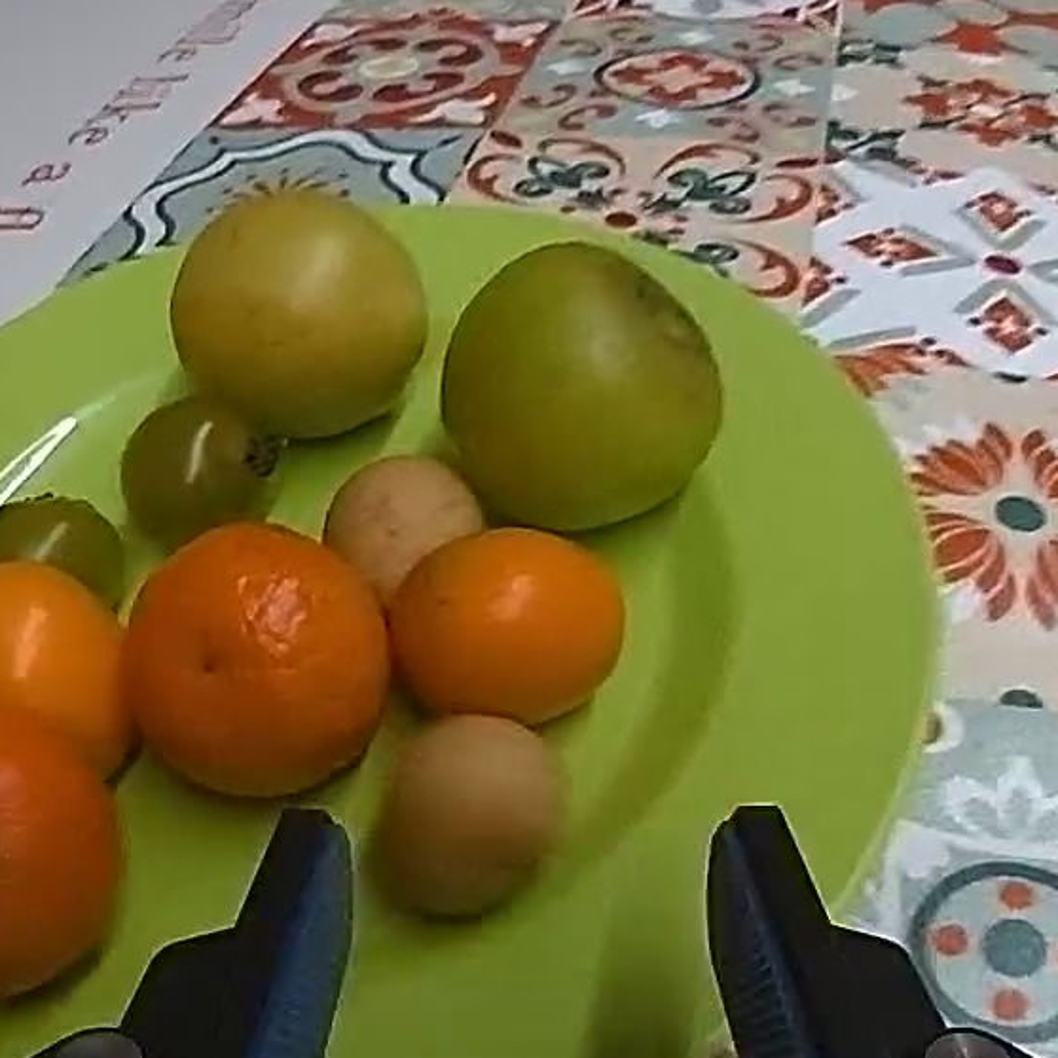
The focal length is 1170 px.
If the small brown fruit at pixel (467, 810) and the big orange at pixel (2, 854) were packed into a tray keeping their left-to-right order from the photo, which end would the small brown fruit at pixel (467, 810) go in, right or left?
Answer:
right
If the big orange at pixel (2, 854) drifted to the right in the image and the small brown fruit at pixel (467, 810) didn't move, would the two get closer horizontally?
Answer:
yes
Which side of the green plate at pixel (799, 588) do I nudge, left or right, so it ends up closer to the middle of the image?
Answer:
right
